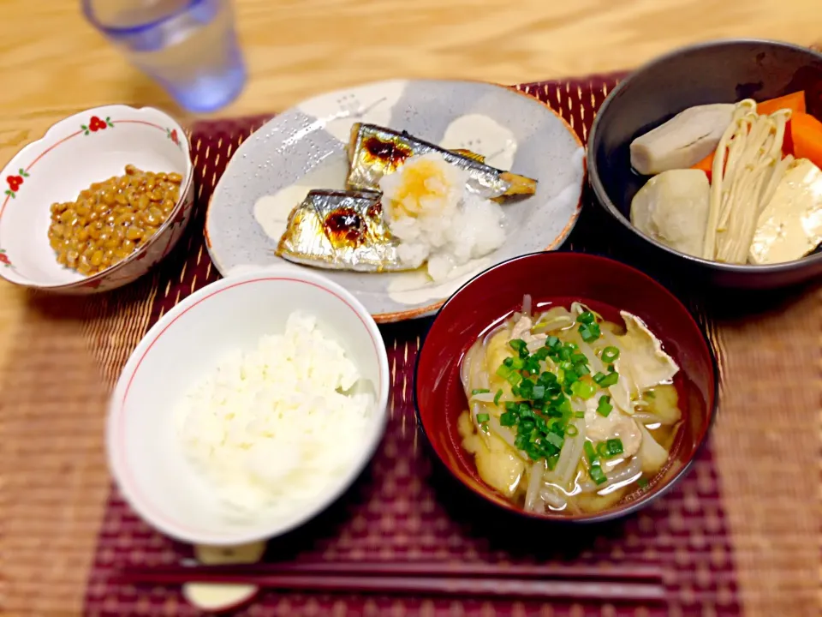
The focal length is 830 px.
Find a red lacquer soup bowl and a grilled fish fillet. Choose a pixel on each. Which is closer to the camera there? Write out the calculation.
Red lacquer soup bowl: pixel (561, 290), depth ~ 37.2 cm
Grilled fish fillet: pixel (402, 146), depth ~ 46.1 cm
Depths: 37.2 < 46.1
Answer: red lacquer soup bowl
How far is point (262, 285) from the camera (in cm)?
37.5
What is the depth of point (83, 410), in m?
0.342
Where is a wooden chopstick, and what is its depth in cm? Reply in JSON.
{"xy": [423, 579], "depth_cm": 31.5}
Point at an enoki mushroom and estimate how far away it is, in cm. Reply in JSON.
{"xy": [743, 181], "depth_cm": 38.2}
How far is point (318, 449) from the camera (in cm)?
33.5
